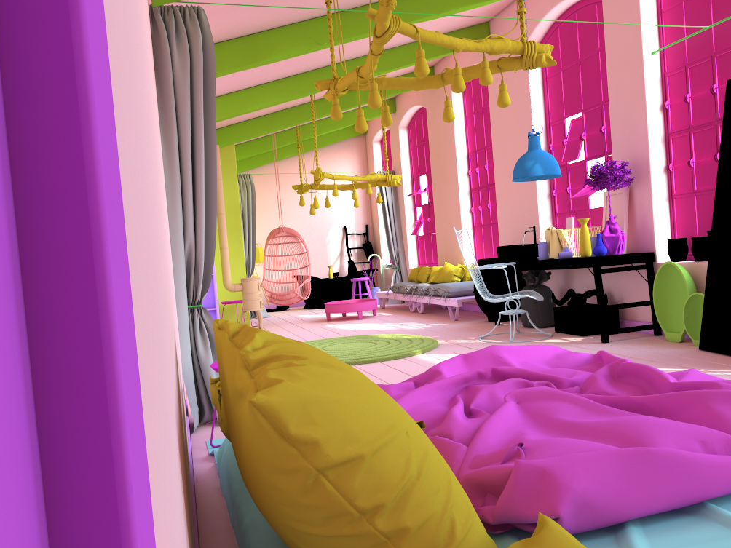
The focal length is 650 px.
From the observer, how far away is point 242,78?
7589 mm

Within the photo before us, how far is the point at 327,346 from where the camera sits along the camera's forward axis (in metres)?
7.10

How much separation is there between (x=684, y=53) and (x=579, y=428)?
5.23m

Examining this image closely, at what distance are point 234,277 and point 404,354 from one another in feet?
18.2

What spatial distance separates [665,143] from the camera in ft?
20.7

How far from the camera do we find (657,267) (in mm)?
6268

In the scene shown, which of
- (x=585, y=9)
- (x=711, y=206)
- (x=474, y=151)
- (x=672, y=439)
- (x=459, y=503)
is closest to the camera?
(x=459, y=503)

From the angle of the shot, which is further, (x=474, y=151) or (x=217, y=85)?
(x=474, y=151)

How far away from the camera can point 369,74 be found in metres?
4.88

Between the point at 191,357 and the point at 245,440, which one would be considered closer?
the point at 245,440

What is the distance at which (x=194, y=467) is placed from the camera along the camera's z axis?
3.24 m

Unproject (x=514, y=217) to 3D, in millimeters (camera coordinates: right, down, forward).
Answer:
(2031, -764, 8815)

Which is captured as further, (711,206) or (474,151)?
(474,151)

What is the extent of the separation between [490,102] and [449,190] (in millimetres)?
1937

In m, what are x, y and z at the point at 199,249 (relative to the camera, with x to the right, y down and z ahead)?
(-1.10, -0.16, 4.27)

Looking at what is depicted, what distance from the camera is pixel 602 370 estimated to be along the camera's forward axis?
8.50ft

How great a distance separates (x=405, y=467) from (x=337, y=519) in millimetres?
178

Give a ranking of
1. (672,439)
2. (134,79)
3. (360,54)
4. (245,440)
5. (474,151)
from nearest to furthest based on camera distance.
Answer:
1. (134,79)
2. (245,440)
3. (672,439)
4. (360,54)
5. (474,151)

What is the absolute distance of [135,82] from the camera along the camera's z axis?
677 millimetres

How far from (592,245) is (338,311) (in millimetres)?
4799

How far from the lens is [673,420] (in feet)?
7.02

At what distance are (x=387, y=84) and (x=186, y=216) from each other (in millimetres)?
2136

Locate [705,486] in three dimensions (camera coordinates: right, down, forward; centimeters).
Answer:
(91, 57, 171)
